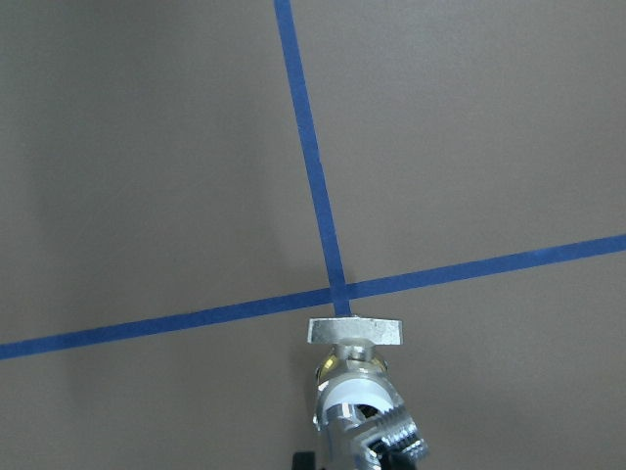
[request] Please tell me the depth of the spot at 63,192 as seen from the camera.
[reply] ~29.6 cm
[request] So how far is the valve @ 355,376 from the spot at 473,52?
[reply] ~21.1 cm
[request] From this vantage point, how far off is the valve @ 355,376?
[reply] ~21.5 cm
